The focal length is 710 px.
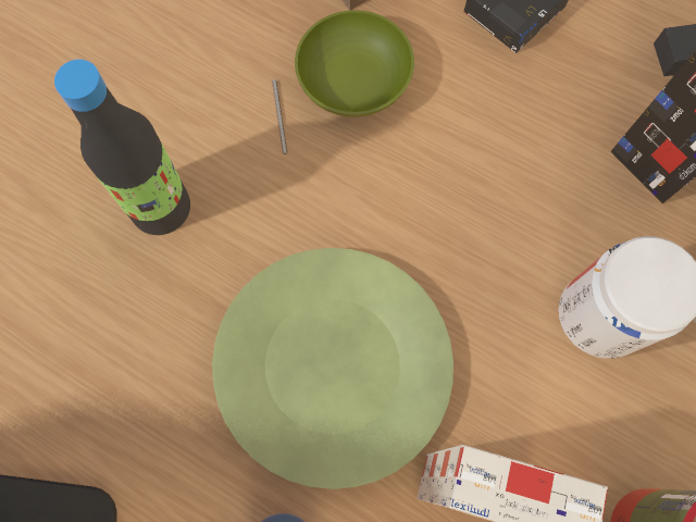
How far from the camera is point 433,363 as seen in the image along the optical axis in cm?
62.6

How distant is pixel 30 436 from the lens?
0.615 meters

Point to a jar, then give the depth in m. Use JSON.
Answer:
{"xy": [632, 298], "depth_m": 0.542}

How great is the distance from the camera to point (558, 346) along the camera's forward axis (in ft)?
2.121

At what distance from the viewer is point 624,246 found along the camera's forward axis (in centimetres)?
55.4

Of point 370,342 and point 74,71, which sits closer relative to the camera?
point 74,71

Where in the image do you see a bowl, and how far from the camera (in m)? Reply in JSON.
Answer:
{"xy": [353, 63], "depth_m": 0.725}

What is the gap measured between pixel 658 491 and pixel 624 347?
0.113m

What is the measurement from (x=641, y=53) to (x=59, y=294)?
62.6cm

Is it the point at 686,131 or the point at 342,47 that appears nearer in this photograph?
the point at 686,131

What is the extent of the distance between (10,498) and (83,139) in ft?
1.038

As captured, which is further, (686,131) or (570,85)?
(570,85)

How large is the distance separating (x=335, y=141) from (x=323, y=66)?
8.4 cm

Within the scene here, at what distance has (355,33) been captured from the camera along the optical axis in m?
0.726

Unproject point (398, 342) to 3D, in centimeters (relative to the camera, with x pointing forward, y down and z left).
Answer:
(64.0, 7.3, -4.5)

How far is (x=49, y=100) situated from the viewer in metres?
0.714

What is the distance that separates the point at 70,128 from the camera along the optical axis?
2.311ft

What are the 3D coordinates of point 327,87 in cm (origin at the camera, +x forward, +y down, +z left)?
(71.7, -17.6, 2.1)

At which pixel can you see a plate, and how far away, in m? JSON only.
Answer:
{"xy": [333, 368], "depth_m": 0.633}

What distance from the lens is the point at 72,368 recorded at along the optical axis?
63.3 centimetres
